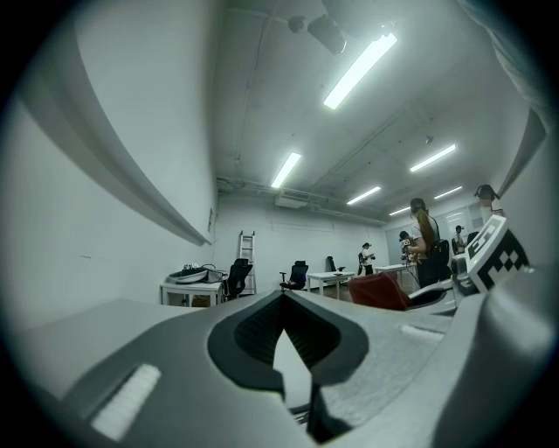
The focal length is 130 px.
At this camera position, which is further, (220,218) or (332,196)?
(332,196)

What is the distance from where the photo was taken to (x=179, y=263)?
1.399 meters

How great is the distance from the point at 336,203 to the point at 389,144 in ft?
9.210

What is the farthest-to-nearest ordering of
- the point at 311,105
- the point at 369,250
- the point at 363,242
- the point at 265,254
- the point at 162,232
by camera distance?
the point at 363,242, the point at 369,250, the point at 265,254, the point at 311,105, the point at 162,232

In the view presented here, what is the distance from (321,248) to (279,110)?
4.006 metres

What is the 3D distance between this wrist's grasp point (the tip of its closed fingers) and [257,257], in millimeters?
3522

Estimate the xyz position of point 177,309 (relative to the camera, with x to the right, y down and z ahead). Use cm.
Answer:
(-56.2, 46.7, 53.8)

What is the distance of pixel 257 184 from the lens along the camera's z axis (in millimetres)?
3507

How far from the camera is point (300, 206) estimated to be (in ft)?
14.620

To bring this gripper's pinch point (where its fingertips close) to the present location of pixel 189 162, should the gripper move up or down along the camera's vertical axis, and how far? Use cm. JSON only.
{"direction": "up", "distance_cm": 71.0}

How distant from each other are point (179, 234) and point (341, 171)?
3.864 metres

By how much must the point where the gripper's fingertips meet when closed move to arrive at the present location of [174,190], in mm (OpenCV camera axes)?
(-916, -343, 822)

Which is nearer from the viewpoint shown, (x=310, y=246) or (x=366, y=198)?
(x=310, y=246)

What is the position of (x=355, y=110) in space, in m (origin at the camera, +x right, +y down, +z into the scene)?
(1.243, -1.868, 1.588)

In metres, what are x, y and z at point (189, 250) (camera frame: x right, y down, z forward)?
(-1.414, 0.413, 1.787)

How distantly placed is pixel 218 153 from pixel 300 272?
3.330 meters

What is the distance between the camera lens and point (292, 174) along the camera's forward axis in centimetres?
334.7

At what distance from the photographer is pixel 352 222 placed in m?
5.289

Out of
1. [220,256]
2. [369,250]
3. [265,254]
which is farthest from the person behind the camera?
[369,250]

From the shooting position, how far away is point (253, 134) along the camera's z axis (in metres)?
2.113

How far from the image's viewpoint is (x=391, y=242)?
17.272 ft

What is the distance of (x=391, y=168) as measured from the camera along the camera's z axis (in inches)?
118.49

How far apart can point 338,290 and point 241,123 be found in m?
3.583

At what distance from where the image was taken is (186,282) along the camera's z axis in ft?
3.629

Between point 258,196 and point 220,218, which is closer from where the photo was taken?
point 220,218

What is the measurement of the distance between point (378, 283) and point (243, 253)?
346.2 centimetres

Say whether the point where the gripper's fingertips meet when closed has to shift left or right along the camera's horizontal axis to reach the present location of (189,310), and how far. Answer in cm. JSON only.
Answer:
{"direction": "left", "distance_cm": 51.3}
